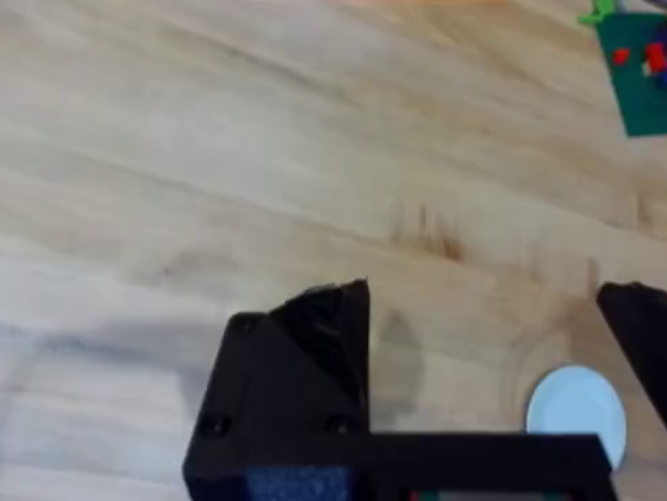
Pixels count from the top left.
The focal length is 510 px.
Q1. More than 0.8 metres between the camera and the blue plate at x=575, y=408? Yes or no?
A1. No.

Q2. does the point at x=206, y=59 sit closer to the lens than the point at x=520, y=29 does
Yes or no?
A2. Yes.

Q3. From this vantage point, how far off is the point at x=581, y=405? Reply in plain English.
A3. The distance from the camera to the point at x=581, y=405 comes out to 0.475 metres.

